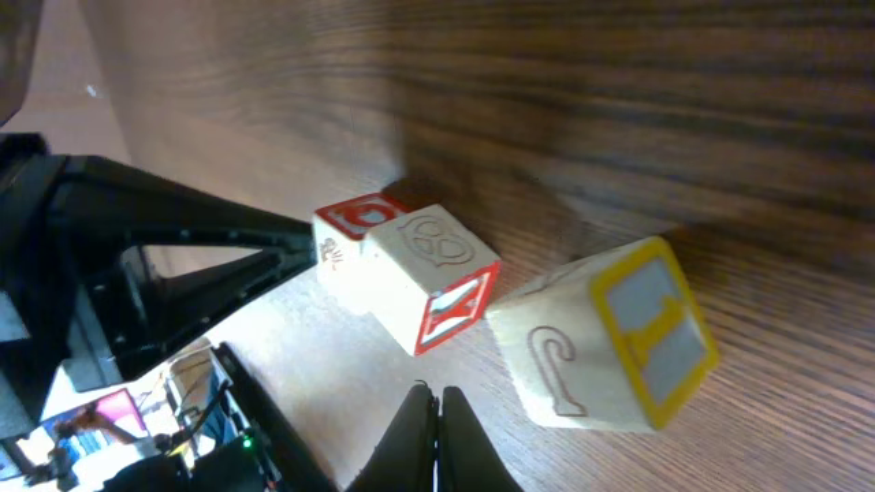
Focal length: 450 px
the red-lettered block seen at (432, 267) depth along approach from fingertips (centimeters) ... 4.1
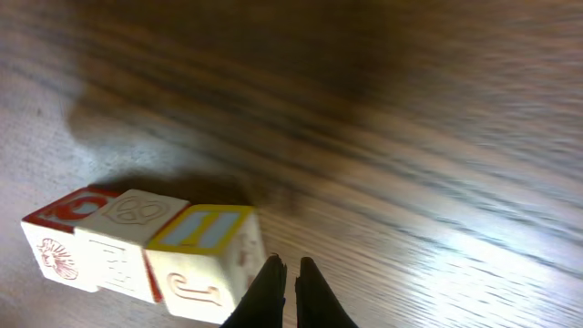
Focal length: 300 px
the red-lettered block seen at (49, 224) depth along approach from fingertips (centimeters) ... 2.3
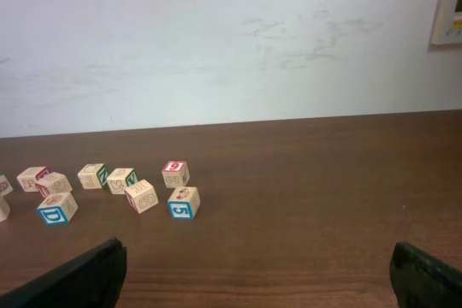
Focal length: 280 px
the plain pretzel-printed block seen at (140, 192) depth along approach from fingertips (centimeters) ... 24.5
